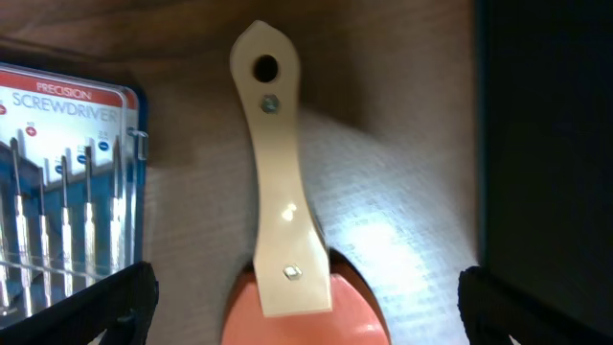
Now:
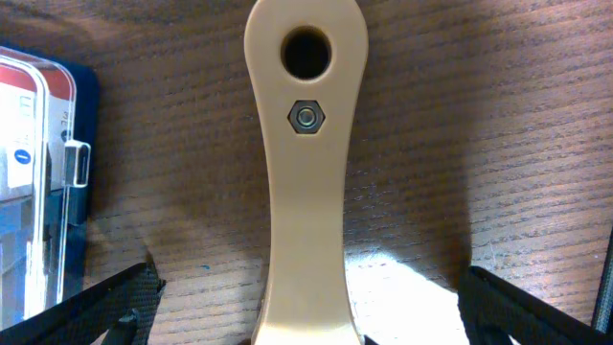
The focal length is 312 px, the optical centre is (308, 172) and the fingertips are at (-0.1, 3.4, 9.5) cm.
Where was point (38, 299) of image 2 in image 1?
[119, 236]
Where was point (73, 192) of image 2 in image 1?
[139, 163]
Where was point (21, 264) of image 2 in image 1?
[108, 213]
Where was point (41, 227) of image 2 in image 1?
[120, 189]
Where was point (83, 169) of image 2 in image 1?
[145, 149]
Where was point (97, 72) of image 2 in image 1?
[147, 91]
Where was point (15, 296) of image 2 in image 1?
[105, 235]
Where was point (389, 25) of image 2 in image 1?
[312, 48]
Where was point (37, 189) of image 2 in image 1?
[116, 165]
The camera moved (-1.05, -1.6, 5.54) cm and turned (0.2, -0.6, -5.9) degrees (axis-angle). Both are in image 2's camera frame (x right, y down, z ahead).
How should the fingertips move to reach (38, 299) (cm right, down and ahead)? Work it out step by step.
Match in image 1: (119, 236)
Lens distortion: small
Without the rotation = (119, 236) rotated by (-0.2, 0.6, 5.9) degrees = (118, 217)
Disparity in y = 217 - 299 = -82 px
Pixels from centre = 217 - 172 = 45 px
Depth = (focal length * move down - pixels from centre * move ahead) / disparity = (312 * (-1.6) - 45 * 5.54) / (-82) = (-499.2 - 249.3) / (-82) = -748.5 / (-82) = 9.1 cm
Right of the camera = (x - centre x) * depth / focal length = (38 - 308) * 9.1 / 312 = -7.9 cm
Down from the camera = (y - centre y) * depth / focal length = (299 - 172) * 9.1 / 312 = 3.7 cm
Offset = (right, down, depth) - fingertips = (-7.9, 3.7, 9.1) - (-0.1, 3.4, 9.5) = (-7.8, 0.3, -0.4) cm
Is that point where the fingertips would close? no
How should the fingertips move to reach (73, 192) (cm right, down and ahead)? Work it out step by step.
Match in image 1: (139, 163)
Lens distortion: small
Without the rotation = (139, 163) rotated by (-0.2, 0.6, 5.9) degrees = (145, 147)
Disparity in x = 145 - 73 = 72 px
Pixels from centre = 145 - 308 = -163 px
Depth = (focal length * move right - pixels from centre * move ahead) / disparity = (312 * (-1.05) - (-163) * 5.54) / 72 = (-327.6 - (-903.02)) / 72 = 575.42 / 72 = 8.0 cm
Right of the camera = (x - centre x) * depth / focal length = (73 - 308) * 8.0 / 312 = -6.0 cm
Down from the camera = (y - centre y) * depth / focal length = (192 - 172) * 8.0 / 312 = 0.5 cm
Offset = (right, down, depth) - fingertips = (-6.0, 0.5, 8.0) - (-0.1, 3.4, 9.5) = (-5.9, -2.9, -1.5) cm
Is that point where the fingertips would close? no
